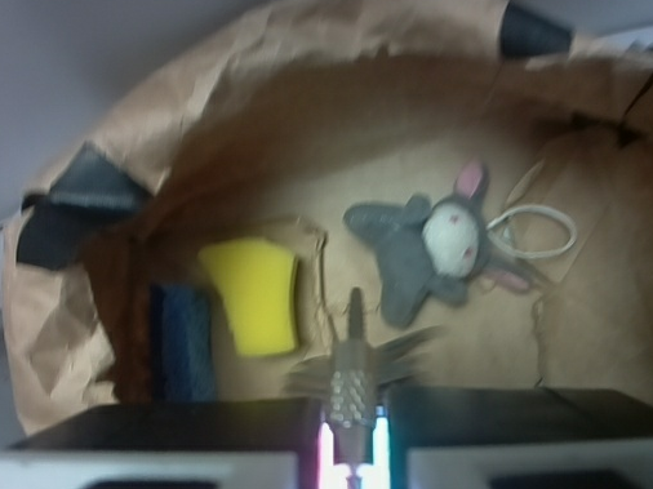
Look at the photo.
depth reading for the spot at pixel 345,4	5.5 inches
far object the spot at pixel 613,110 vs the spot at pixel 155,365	the spot at pixel 155,365
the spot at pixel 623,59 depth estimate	4.1 inches
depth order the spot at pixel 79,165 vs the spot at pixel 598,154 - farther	the spot at pixel 598,154
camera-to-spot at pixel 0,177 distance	8.9 inches
